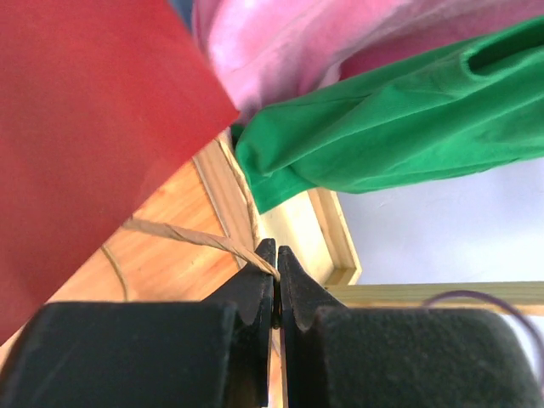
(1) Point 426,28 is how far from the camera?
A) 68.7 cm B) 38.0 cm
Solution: B
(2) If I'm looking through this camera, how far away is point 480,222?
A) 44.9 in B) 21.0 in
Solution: B
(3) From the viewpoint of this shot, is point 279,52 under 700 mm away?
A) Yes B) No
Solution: A
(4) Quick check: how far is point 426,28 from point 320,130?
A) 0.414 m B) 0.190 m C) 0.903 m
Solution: B
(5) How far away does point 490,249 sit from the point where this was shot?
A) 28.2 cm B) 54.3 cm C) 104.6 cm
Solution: B
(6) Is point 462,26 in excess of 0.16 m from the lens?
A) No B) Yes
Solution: B
